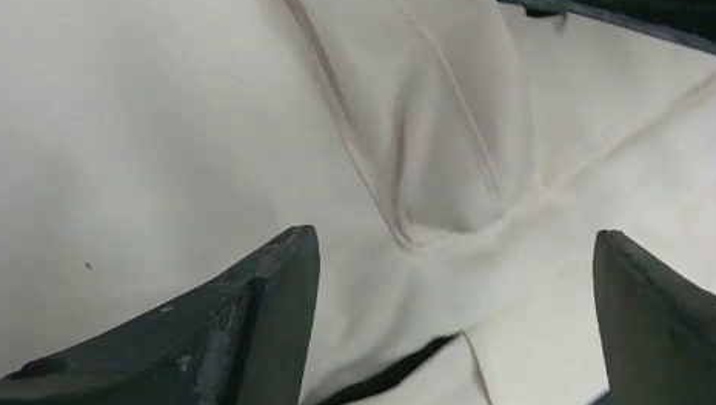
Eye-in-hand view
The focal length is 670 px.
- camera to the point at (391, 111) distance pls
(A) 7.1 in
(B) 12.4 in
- (A)
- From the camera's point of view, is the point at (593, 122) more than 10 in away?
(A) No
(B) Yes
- (A)
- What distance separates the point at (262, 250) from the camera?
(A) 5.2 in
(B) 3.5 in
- (A)
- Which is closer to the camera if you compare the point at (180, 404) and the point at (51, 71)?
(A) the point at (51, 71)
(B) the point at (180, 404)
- (B)
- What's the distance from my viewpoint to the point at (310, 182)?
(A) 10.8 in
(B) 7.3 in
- (B)
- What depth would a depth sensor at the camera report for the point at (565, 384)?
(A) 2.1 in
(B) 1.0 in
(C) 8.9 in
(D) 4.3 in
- (C)
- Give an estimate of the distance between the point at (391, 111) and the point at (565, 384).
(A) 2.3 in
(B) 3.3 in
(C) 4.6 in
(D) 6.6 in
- (C)
